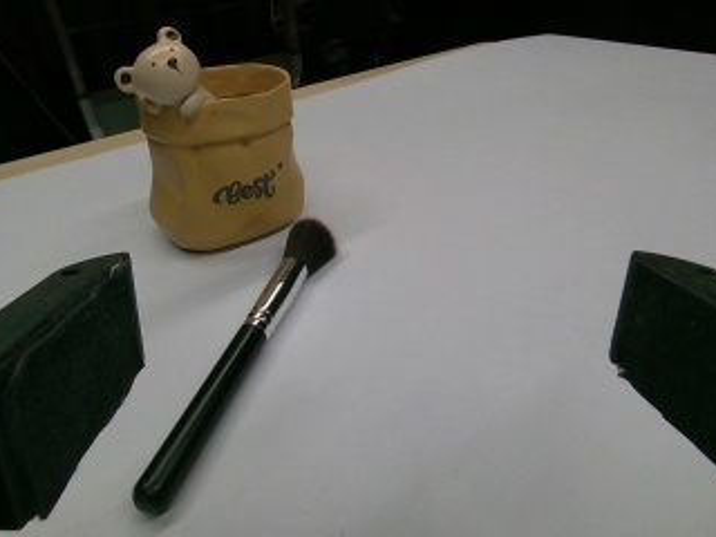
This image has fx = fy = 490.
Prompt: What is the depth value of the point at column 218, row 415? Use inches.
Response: 6.3 in

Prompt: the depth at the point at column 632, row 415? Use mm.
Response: 161 mm

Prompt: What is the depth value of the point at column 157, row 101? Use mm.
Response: 205 mm

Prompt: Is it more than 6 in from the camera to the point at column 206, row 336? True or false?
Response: true

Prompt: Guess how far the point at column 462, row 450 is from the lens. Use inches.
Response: 6.0 in

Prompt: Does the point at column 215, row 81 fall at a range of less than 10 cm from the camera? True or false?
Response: false

